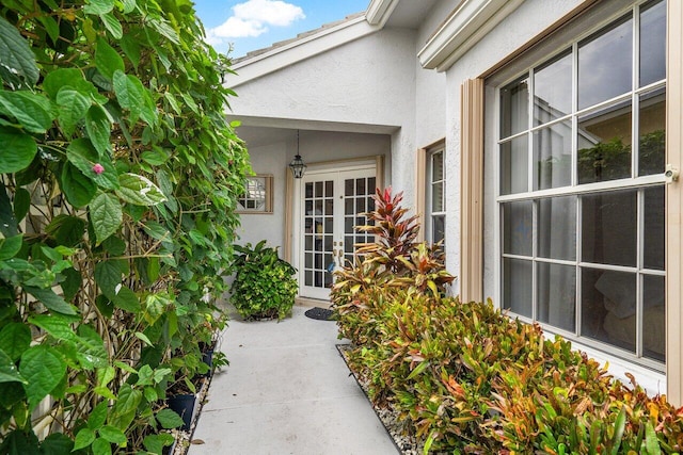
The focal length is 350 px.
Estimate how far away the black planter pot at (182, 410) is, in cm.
228.1
